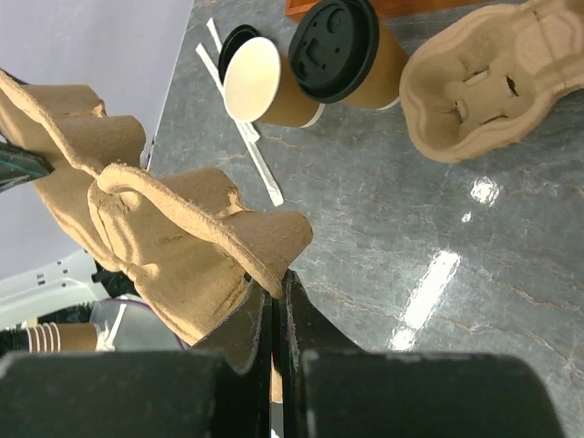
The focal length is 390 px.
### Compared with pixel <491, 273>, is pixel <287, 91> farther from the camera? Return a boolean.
true

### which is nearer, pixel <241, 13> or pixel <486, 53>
pixel <486, 53>

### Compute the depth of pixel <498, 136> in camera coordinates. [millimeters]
about 281 mm

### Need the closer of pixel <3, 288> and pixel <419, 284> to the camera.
pixel <419, 284>

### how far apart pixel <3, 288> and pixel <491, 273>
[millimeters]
about 552 mm

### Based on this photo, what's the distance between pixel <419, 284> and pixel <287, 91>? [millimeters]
about 229 mm

